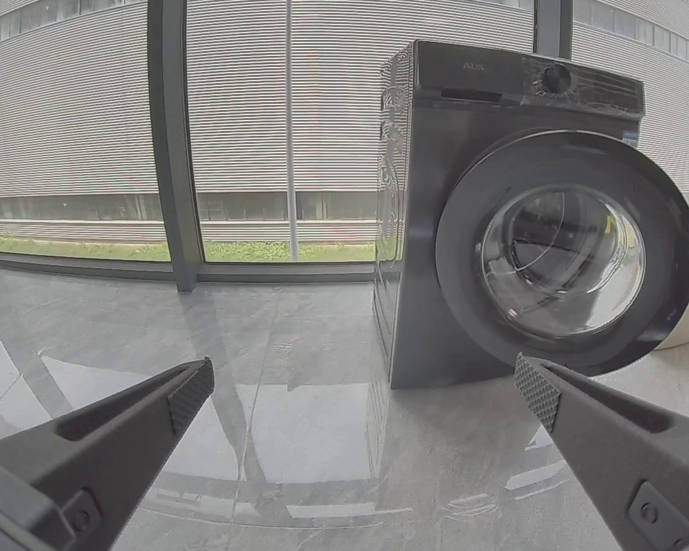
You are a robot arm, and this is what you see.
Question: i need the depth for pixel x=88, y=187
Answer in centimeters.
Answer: Approximately 116.9 centimeters.

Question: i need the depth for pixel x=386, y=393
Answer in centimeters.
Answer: It's about 86.3 centimeters away.

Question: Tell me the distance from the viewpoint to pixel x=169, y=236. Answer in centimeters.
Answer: It's 113.5 centimeters away.

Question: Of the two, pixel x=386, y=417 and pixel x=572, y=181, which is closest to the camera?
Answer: It's pixel x=572, y=181.

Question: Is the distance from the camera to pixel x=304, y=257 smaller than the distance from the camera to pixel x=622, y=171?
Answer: nope

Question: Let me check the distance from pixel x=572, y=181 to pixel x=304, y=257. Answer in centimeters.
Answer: Best guess: 108.4 centimeters.

